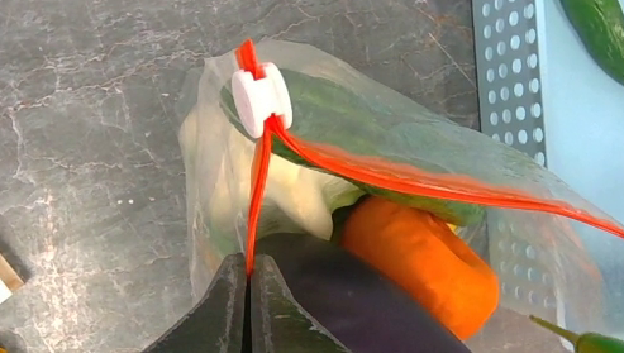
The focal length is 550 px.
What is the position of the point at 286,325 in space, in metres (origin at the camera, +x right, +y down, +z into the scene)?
(-0.005, 0.026, 0.096)

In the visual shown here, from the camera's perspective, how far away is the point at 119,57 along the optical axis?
34.6 centimetres

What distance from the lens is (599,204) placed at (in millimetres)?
438

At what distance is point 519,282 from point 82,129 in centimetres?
31.2

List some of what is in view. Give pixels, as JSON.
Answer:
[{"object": "zipper", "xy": [256, 192]}]

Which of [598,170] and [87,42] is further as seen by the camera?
[598,170]

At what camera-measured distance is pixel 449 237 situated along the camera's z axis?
0.265m

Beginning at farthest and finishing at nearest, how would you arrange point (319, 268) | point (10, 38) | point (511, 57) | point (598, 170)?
1. point (598, 170)
2. point (511, 57)
3. point (10, 38)
4. point (319, 268)

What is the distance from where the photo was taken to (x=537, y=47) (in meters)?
0.335

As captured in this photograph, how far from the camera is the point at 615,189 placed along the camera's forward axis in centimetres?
44.2

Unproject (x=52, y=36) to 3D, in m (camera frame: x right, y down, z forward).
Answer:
(-0.165, -0.089, 0.335)

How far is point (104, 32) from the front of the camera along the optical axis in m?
0.344

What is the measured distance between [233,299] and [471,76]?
13.52 inches

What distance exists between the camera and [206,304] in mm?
107

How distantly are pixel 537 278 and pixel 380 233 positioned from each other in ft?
0.561

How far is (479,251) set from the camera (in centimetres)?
41.2

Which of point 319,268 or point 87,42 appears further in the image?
point 87,42
